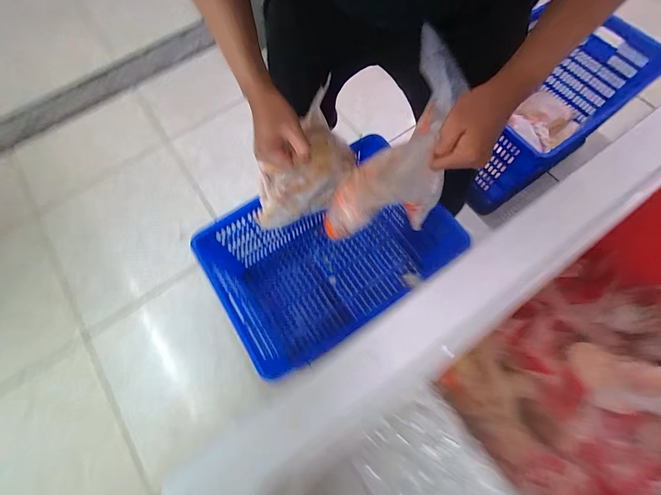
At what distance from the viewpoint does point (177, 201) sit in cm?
124.3

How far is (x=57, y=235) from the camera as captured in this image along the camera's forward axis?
3.787 ft

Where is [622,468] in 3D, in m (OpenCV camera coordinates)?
(0.573, 0.435, 0.583)

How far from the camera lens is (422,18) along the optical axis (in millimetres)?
498

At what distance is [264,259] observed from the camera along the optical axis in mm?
1061

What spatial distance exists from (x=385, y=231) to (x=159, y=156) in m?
1.053

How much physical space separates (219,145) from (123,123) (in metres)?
0.542

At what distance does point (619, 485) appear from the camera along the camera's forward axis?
1.887ft

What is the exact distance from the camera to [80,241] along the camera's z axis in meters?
1.217

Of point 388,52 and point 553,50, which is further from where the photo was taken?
point 388,52

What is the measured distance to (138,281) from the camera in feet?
3.812

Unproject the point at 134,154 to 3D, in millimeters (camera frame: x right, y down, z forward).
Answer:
(-913, -433, 1389)

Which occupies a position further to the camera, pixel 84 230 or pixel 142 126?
pixel 142 126

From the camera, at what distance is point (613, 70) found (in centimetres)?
103.4

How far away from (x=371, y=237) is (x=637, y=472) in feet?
2.800

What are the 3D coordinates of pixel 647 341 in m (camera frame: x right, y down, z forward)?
(0.670, 0.198, 0.627)

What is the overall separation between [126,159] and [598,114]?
1.951m

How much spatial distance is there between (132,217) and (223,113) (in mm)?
653

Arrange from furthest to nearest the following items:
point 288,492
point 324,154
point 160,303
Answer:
1. point 160,303
2. point 288,492
3. point 324,154

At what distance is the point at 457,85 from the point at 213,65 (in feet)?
5.314

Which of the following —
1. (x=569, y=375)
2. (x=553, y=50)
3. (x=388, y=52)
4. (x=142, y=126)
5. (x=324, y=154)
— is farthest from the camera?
(x=142, y=126)

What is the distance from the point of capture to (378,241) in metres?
1.133

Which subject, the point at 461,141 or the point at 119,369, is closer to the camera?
the point at 461,141
